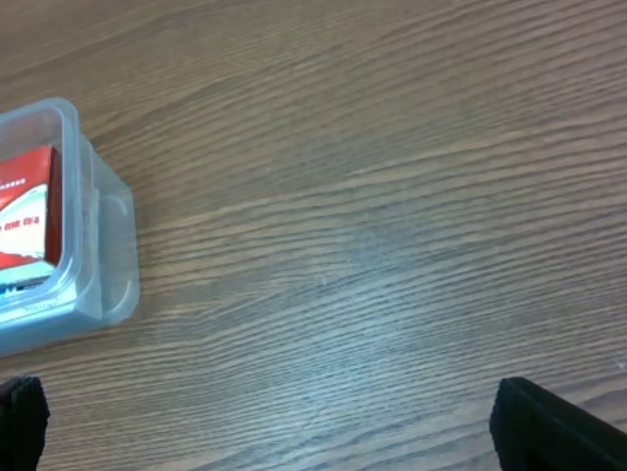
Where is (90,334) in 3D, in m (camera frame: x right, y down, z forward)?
(-0.160, 0.071, 0.322)

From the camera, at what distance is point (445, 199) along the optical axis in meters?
0.323

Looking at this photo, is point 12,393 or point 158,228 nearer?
point 12,393

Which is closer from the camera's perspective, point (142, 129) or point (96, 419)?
point (96, 419)

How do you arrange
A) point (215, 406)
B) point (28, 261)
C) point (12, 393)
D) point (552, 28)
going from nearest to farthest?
point (12, 393) → point (28, 261) → point (215, 406) → point (552, 28)

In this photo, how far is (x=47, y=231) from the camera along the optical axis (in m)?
0.273

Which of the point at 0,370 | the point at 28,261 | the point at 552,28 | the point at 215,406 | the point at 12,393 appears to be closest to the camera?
the point at 12,393

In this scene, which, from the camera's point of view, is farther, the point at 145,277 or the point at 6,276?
the point at 145,277

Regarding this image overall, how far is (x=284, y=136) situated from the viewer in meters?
0.361

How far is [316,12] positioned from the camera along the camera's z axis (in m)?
0.405

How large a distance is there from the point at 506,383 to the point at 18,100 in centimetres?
48.9

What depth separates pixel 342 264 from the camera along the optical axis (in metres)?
0.316

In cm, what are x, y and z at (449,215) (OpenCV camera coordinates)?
(8.8, -1.3, 31.9)

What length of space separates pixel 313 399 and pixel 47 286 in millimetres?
166

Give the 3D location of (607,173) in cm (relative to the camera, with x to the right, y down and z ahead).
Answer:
(18.3, -3.9, 31.4)

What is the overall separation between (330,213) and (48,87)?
0.308 meters

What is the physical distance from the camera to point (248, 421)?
0.939ft

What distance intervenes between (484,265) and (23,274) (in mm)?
287

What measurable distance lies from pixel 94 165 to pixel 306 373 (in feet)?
0.639

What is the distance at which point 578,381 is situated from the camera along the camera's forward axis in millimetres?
272

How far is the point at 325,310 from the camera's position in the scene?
12.04 inches

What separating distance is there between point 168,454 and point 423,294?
18.7cm

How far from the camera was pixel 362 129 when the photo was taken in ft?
1.159
